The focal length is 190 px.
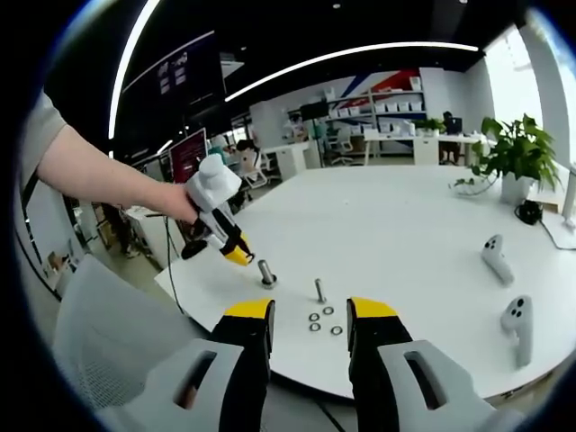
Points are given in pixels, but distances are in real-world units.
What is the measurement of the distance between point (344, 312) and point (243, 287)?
23.7cm

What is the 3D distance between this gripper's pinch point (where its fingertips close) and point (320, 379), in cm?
18.8

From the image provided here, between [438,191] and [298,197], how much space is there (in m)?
0.624

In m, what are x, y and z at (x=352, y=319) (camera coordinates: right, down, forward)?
(0.025, 0.053, 0.086)

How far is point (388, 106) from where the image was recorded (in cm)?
408.7

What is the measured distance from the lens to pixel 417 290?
292 mm

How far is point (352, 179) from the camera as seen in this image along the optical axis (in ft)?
3.150

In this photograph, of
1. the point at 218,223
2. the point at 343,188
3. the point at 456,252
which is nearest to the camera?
the point at 218,223

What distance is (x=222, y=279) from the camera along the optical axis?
1.460 ft

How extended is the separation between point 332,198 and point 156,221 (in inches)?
76.33

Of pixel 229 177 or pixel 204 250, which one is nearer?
pixel 229 177

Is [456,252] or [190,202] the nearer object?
[190,202]

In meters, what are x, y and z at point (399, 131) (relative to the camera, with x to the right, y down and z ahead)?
(1.654, -1.444, 2.752)

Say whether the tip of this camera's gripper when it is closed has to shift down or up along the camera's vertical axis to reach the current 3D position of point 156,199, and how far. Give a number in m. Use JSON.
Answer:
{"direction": "up", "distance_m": 0.080}

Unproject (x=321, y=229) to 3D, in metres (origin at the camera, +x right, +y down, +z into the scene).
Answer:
(0.057, 0.043, 0.571)

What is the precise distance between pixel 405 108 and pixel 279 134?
4.044 metres

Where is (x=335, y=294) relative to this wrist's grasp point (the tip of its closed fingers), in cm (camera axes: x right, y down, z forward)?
(5.1, 9.6, 21.3)

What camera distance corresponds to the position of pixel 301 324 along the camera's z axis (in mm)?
293

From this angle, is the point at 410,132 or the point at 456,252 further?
the point at 410,132

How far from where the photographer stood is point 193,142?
735 mm

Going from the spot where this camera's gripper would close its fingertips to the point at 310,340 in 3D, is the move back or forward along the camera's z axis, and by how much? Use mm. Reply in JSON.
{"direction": "forward", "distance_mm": 132}

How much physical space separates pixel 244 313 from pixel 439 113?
5.532 meters

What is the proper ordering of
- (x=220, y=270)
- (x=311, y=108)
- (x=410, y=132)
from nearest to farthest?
(x=220, y=270) < (x=410, y=132) < (x=311, y=108)

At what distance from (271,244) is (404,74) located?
569.3 centimetres

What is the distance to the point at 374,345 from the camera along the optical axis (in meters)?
0.060

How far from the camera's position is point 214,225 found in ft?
0.967

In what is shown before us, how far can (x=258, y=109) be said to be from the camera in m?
5.830
